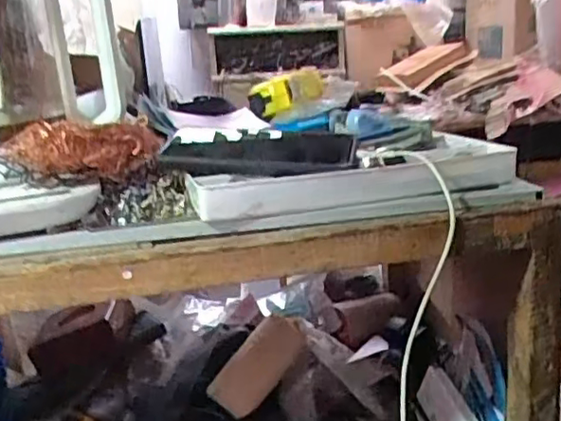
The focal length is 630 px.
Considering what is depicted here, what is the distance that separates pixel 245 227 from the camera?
0.47 metres

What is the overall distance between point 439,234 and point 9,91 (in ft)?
1.45

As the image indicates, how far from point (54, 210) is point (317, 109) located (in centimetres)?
27.2

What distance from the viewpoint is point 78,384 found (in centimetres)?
81.1

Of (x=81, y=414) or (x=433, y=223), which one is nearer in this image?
(x=433, y=223)

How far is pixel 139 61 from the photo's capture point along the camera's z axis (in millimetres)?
1885

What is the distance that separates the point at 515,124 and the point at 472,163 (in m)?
1.74

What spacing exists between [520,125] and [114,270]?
198.4cm

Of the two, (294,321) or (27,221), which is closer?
(27,221)

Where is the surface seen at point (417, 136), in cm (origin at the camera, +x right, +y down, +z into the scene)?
(13.3, -7.2, 61.1)

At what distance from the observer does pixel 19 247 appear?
460 millimetres

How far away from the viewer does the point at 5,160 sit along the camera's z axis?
47.8 cm

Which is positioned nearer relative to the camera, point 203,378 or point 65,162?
point 65,162

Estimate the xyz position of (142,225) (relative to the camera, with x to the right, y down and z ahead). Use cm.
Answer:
(-10.4, 1.1, 47.9)

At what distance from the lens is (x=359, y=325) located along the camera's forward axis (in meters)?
0.83

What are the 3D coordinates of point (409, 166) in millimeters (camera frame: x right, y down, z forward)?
(102, -35, 496)

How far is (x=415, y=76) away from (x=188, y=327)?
2.02 metres

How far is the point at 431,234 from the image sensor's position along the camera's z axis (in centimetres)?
47.7

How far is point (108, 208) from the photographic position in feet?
1.64

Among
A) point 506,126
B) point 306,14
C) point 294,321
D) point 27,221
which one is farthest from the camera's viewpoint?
point 306,14

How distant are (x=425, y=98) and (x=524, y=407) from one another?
214.0 cm

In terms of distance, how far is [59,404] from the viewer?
0.80 metres

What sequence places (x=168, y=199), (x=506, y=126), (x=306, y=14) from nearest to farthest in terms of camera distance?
(x=168, y=199) < (x=506, y=126) < (x=306, y=14)
